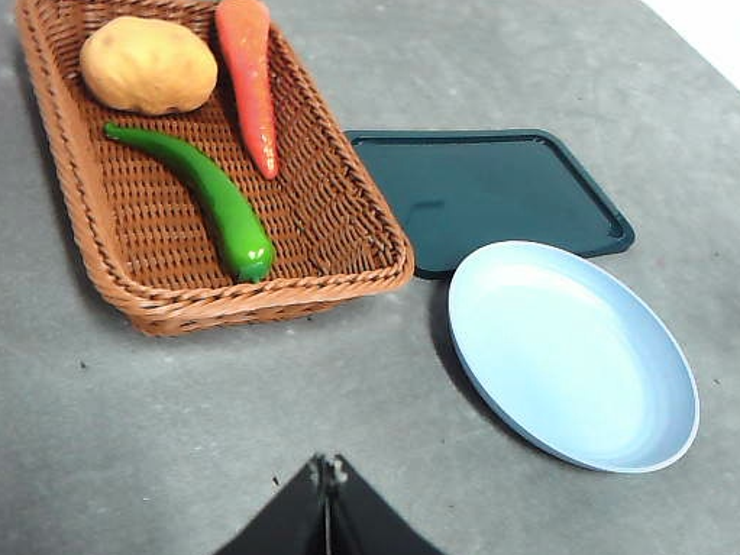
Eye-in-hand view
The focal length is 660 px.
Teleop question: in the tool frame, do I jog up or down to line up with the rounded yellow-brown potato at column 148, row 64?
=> up
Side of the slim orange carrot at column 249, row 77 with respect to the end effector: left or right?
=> left
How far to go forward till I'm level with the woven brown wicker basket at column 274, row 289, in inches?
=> 9.0 in
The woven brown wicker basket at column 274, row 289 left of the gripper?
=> yes
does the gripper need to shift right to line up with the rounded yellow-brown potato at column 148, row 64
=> no
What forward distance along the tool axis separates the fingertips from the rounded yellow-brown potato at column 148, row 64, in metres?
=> 0.367 m
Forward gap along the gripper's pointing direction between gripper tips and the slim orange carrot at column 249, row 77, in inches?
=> 15.8 in
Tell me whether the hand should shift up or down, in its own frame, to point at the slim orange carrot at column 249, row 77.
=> up
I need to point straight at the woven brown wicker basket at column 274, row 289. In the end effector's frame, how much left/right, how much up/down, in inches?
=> 1.1 in left, 1.0 in down
